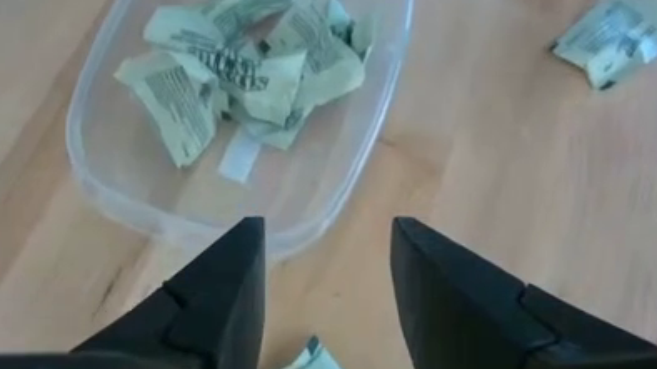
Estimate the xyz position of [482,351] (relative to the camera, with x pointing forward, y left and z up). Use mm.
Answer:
(71, -19, -21)

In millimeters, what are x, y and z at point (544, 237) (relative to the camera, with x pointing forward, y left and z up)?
(211, -80, -20)

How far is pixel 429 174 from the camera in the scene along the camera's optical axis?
217 mm

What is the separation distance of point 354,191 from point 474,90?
0.070 meters

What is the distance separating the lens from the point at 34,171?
0.203 metres

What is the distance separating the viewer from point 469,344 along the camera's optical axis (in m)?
0.075

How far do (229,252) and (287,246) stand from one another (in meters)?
0.114

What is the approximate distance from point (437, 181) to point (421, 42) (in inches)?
2.59

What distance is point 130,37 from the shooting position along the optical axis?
228 mm

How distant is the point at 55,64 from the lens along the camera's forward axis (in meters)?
0.221

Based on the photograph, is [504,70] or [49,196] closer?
[49,196]

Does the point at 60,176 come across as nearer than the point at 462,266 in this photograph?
No

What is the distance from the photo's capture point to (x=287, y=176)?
0.211 meters

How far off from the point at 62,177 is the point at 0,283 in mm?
43

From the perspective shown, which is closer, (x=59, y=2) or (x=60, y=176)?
(x=60, y=176)

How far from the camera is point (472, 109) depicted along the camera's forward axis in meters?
0.230

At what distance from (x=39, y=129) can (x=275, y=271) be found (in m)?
0.111

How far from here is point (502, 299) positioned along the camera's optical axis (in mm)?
74

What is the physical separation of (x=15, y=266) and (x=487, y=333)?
0.586ft

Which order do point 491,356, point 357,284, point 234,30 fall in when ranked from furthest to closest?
1. point 234,30
2. point 357,284
3. point 491,356

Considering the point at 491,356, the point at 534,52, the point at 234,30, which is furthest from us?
the point at 534,52

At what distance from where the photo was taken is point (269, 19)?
0.235 metres

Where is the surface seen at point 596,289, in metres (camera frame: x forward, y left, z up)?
(0.205, -0.096, -0.038)
